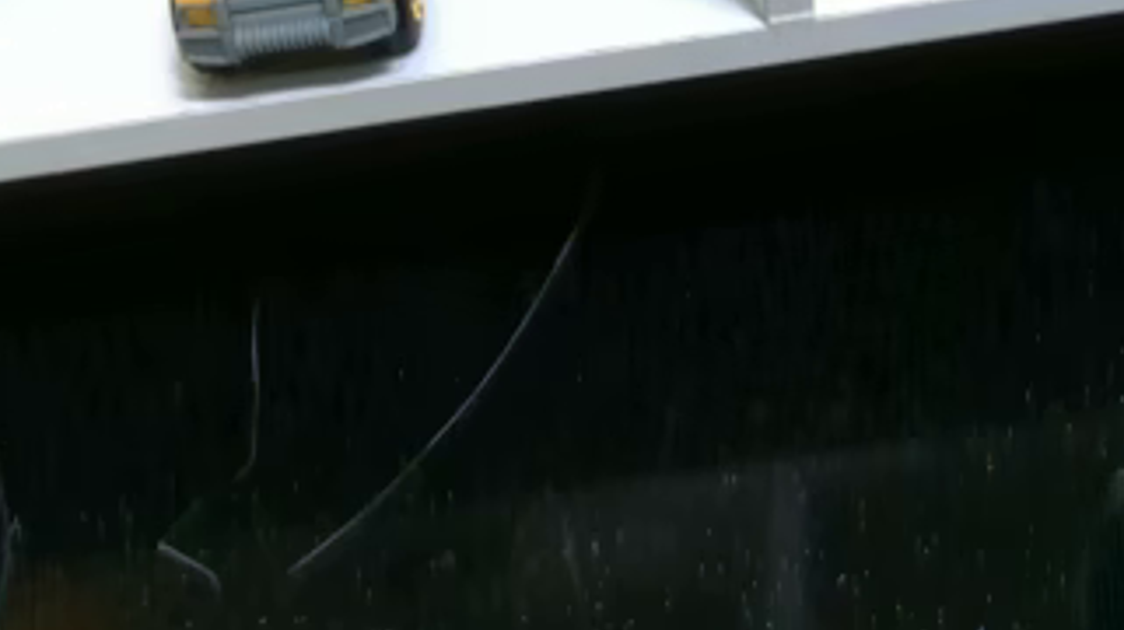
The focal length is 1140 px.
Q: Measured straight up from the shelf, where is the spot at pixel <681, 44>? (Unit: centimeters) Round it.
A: 0
